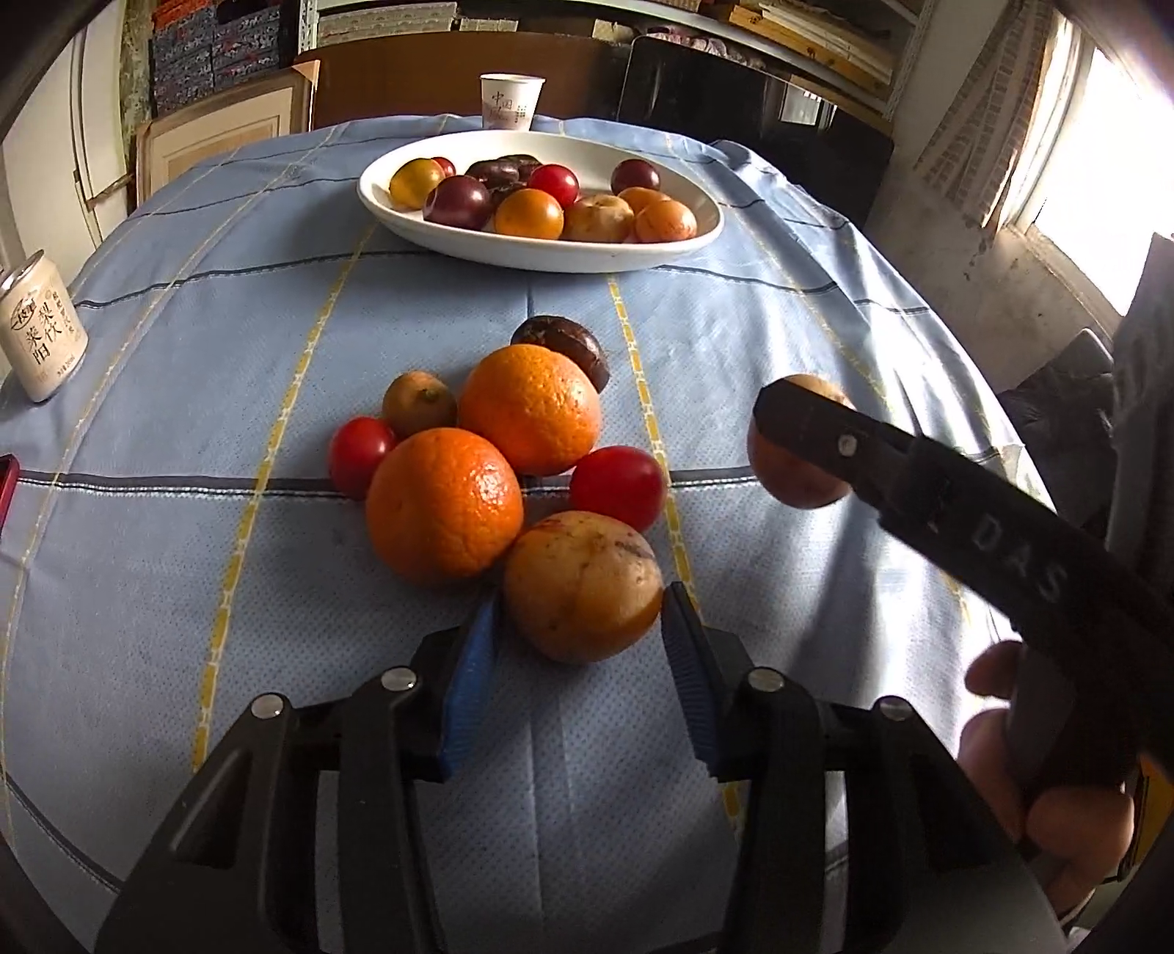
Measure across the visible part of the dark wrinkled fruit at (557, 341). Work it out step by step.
Physical span: about 3.8 cm
Endpoints: (523, 322), (609, 370)
Apparent span = sqrt((609 - 523)^2 + (370 - 322)^2) = 98 px
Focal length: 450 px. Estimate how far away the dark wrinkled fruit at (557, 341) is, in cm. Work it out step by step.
Distance from the camera = focal length * physical span / apparent span = 450 * 3.8 / 98 = 17.4 cm
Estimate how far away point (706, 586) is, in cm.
14.9
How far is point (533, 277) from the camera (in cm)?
23.4
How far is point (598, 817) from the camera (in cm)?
9.7
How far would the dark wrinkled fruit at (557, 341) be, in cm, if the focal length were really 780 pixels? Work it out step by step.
Distance from the camera = focal length * physical span / apparent span = 780 * 3.8 / 98 = 30.2 cm
